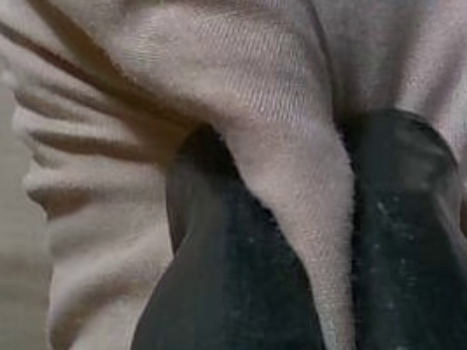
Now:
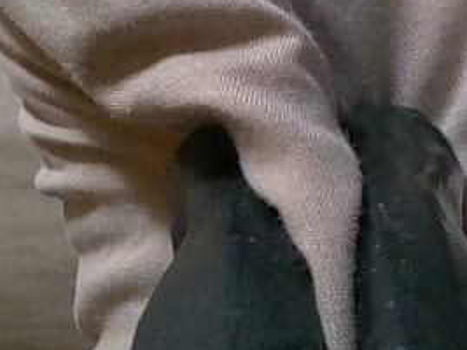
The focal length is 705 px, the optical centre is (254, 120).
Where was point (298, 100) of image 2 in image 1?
moved
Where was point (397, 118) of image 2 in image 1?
on the gripper
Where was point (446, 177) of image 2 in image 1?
on the gripper
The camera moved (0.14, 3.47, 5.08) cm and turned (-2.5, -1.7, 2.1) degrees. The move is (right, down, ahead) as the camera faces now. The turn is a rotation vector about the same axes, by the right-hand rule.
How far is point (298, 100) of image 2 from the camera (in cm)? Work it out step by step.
Match in image 1: it moved, so can't triangulate
Depth ≈ 7.3 cm
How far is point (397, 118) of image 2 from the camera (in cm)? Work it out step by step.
Match in image 1: it moves with the camera, so can't triangulate
Depth ≈ 9.0 cm
